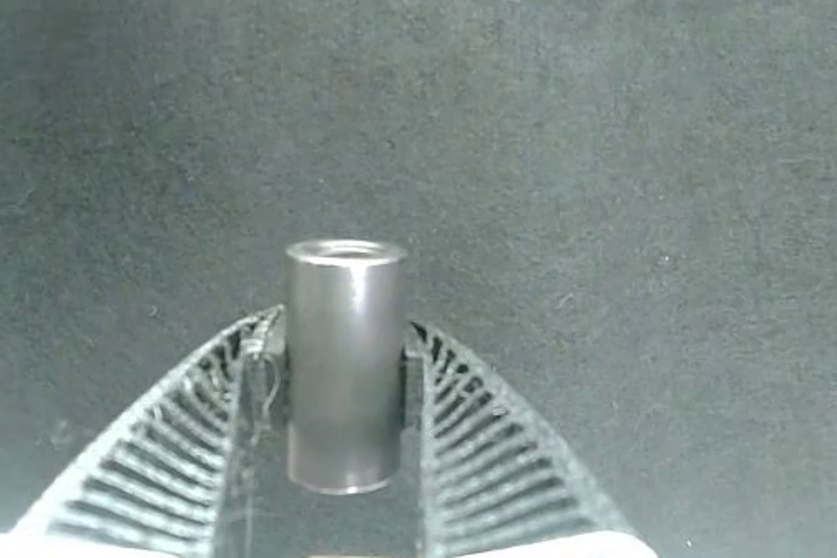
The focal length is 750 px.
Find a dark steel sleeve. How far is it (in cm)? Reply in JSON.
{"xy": [346, 362], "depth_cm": 12.0}
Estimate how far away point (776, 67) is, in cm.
25.9
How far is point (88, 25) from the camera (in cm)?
28.2
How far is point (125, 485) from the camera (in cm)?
8.7
